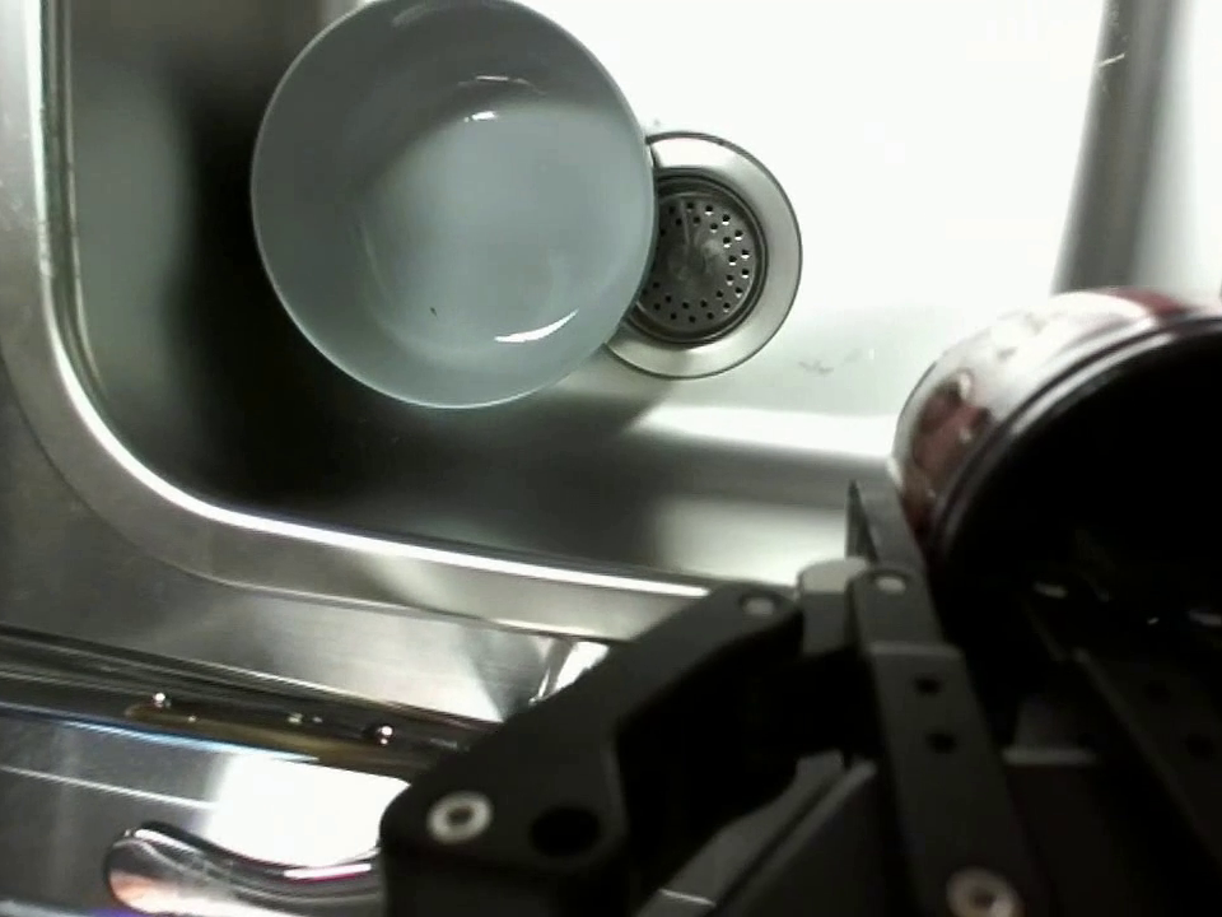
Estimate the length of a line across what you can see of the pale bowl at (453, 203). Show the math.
True size ≈ 17.9 cm
Edges: (251, 204), (657, 204)
Apparent size = 657 − 251 = 406 px
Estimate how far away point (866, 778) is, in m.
0.092
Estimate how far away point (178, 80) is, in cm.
39.9
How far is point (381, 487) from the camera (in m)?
0.433
